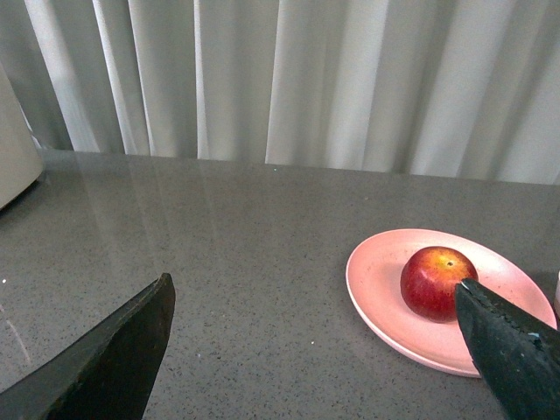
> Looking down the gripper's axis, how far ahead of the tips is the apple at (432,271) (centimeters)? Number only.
20.6
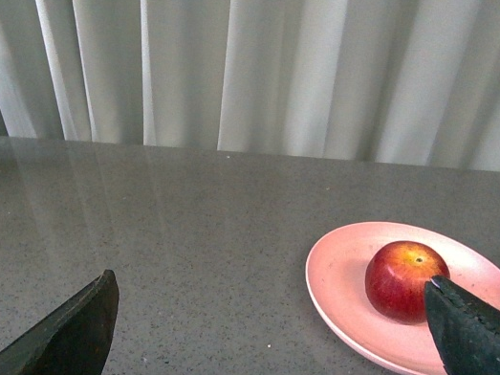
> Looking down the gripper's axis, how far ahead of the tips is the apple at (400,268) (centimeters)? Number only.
20.7
